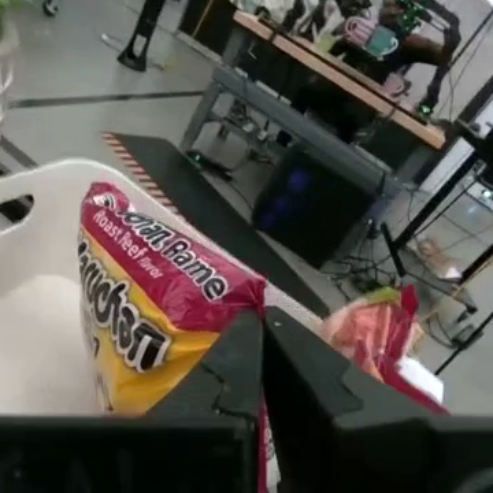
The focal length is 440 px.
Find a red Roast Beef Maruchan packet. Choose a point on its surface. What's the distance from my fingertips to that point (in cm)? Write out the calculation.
Where the fingertips would meet: at (255, 324), depth ~ 10.9 cm
Red Roast Beef Maruchan packet: at (166, 292), depth ~ 12.1 cm
Forward = object depth - fingertip depth = 12.1 - 10.9 = 1.2 cm
Right of the fingertips ~ -2.3 cm
Down from the fingertips ~ -0.7 cm
Distance = sqrt(forward**2 + right**2 + down**2) = sqrt(1.2**2 + (-2.3)**2 + (-0.7)**2) = 2.7 cm
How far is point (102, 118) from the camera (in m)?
2.407
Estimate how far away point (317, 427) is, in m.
0.063
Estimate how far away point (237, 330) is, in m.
0.090
